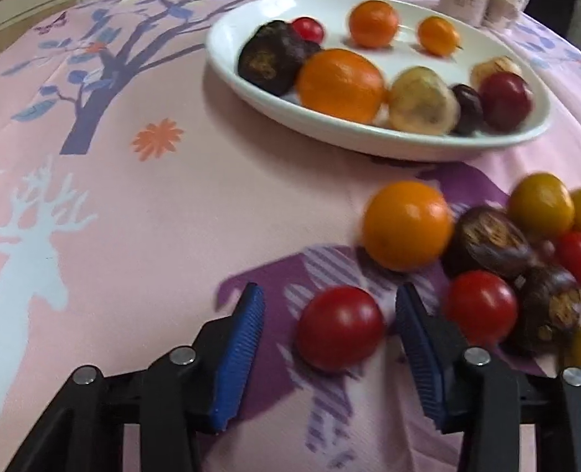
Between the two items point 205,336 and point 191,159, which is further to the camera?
point 191,159

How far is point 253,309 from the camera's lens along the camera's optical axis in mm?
112

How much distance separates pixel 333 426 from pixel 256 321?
47mm

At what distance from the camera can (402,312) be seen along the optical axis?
0.11 metres

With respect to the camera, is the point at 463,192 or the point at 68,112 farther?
the point at 68,112

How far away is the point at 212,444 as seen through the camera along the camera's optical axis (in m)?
0.10

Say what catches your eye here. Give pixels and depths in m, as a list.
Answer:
- red tomato (340, 329): 0.103 m

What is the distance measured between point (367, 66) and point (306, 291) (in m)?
0.11

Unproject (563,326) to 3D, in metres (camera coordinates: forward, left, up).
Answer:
(0.100, -0.106, -0.039)

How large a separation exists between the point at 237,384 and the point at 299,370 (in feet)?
0.12

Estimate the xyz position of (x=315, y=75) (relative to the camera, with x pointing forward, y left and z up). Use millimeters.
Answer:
(150, -11, 77)

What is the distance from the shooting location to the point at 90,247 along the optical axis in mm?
144

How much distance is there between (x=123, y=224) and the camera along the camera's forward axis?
152 millimetres

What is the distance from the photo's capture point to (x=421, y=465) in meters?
0.10

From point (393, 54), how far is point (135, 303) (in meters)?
0.27

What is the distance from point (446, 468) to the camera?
93mm

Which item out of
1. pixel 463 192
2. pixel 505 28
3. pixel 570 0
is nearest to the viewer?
pixel 463 192

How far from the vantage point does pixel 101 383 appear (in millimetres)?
71
